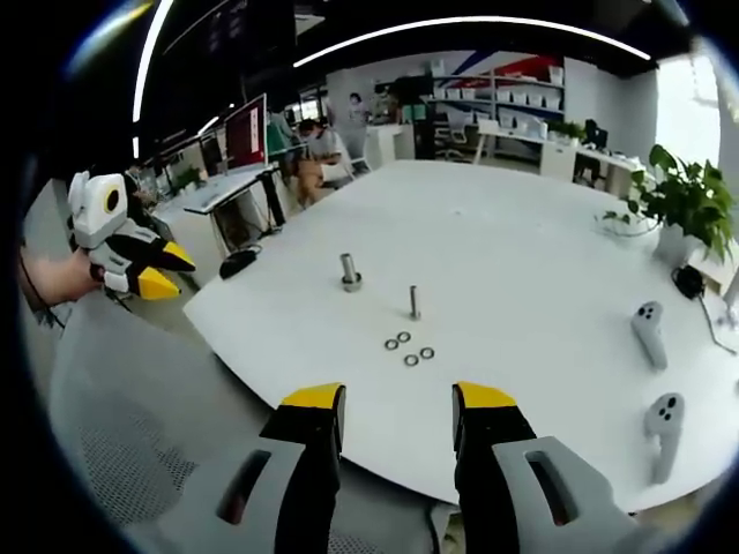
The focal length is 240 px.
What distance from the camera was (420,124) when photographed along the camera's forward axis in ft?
11.36

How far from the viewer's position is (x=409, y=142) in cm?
359.5

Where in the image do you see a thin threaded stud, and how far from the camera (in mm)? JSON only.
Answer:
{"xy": [413, 301], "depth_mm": 332}

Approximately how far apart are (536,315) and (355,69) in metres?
6.41

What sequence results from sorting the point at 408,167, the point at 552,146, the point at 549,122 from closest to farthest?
the point at 408,167 → the point at 552,146 → the point at 549,122

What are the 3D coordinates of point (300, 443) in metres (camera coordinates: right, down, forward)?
(-0.025, 0.047, 0.054)

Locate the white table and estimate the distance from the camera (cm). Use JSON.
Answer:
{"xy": [521, 254], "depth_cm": 44.3}

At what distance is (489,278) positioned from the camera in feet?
1.31

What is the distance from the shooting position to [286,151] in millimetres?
1641

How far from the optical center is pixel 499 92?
3.53 metres

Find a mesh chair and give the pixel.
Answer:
[126,427]

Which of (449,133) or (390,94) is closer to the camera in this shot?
(390,94)

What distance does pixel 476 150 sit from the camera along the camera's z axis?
3876 mm

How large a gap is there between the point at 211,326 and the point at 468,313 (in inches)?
18.37

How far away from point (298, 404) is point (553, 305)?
39.2 cm

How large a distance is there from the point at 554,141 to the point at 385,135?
7.943 ft

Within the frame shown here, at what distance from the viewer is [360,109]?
4.62 m

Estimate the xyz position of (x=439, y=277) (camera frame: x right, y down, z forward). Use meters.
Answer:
(0.088, 0.000, 0.417)

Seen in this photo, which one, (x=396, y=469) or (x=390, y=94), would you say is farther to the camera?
(x=390, y=94)

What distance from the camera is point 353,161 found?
2.22 meters
